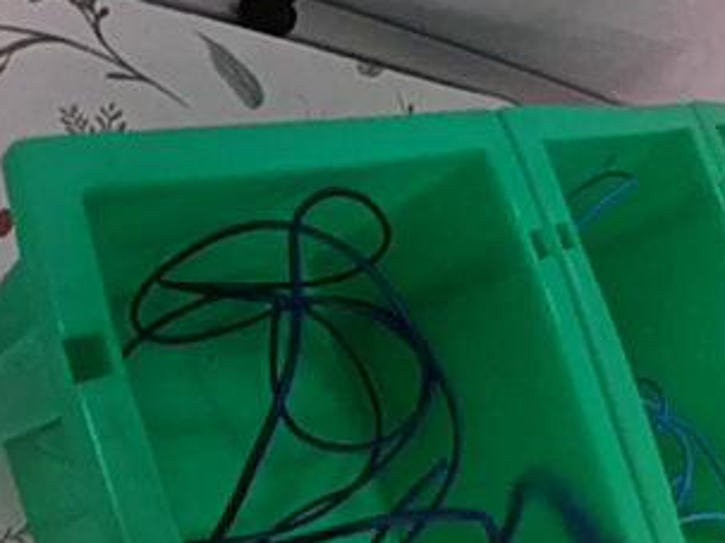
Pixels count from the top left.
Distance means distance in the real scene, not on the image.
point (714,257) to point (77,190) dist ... 226 mm.
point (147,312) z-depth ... 194 mm.
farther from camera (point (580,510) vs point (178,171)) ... Point (580,510).
